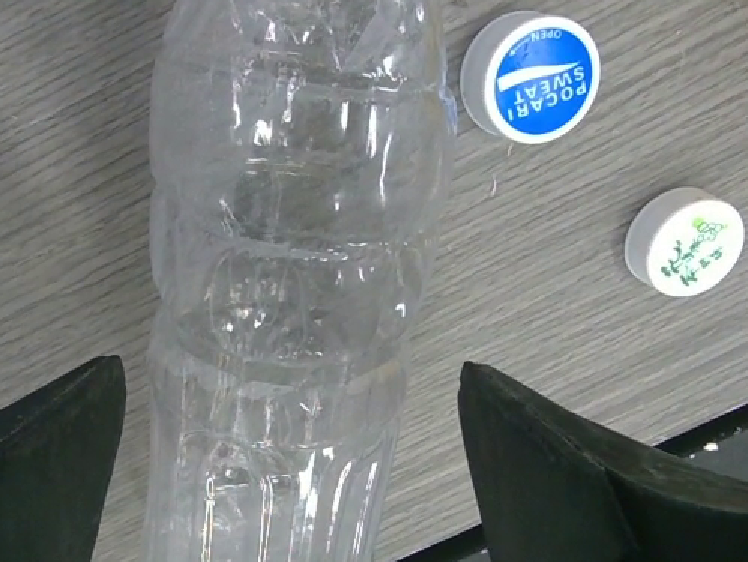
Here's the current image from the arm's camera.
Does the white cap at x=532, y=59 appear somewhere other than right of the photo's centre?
no
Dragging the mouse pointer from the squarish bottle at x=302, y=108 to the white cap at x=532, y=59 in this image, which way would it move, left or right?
right
